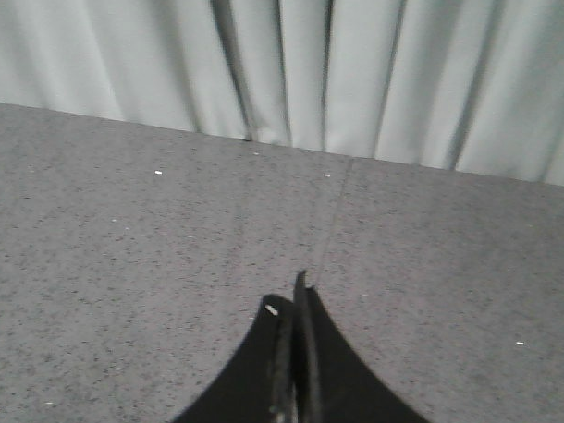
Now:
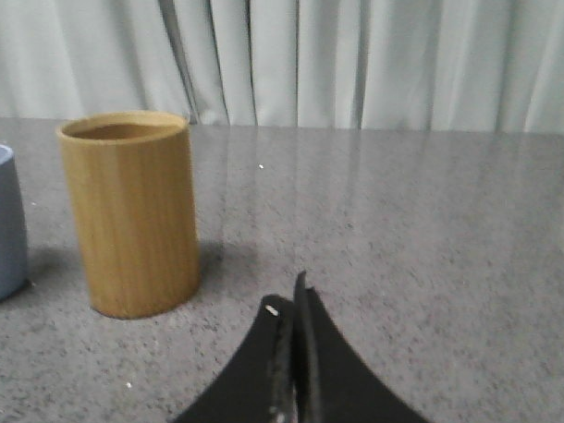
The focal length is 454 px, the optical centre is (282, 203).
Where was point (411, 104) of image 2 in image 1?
[529, 150]
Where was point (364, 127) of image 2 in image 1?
[460, 170]
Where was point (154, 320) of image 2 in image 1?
out of view
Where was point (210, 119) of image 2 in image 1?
[268, 138]
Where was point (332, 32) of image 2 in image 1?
[440, 54]
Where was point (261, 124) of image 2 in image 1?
[329, 150]
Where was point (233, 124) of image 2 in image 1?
[295, 146]
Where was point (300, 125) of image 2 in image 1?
[378, 157]
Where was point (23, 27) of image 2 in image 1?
[42, 7]
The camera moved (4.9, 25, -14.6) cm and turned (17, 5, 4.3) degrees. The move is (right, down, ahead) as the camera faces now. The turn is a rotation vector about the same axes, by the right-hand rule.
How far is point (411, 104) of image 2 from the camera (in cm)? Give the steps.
Same point in image 1: (529, 150)
Lens distortion: small
Corrected for the turn = (529, 150) rotated by (-17, -5, -4.3) degrees = (481, 269)
Parallax in y = 269 − 104 = 165 px
Pixels from centre = 269 − 203 = 66 px
Depth = (focal length × move down − pixels from centre × move ahead) / parallax = (454 × 25 − 66 × (-14.6)) / 165 = (11350 − (-963.6)) / 165 = 12313.6 / 165 = 74.6 cm
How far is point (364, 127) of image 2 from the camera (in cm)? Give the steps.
Same point in image 1: (460, 170)
Lens distortion: small
Corrected for the turn = (460, 170) rotated by (-17, -5, -4.3) degrees = (420, 294)
Parallax in y = 294 − 127 = 167 px
Pixels from centre = 294 − 203 = 91 px
Depth = (focal length × move down − pixels from centre × move ahead) / parallax = (454 × 25 − 91 × (-14.6)) / 167 = (11350 − (-1328.6)) / 167 = 12678.6 / 167 = 75.9 cm
